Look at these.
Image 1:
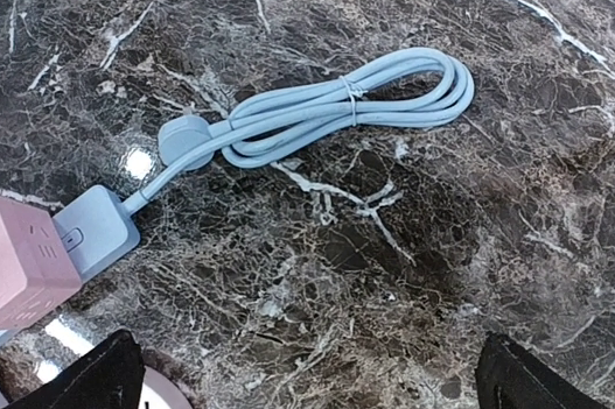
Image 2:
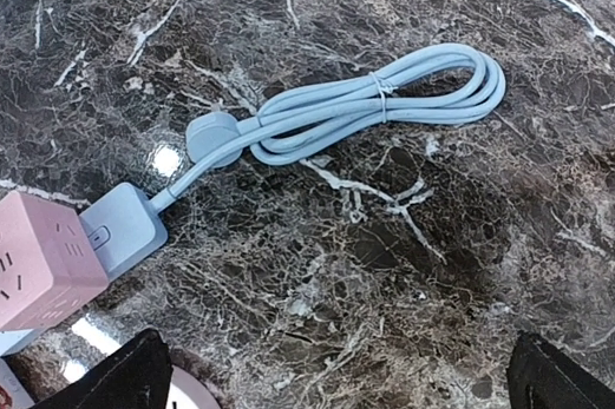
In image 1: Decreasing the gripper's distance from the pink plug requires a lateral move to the left.
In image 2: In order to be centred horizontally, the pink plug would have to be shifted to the right.
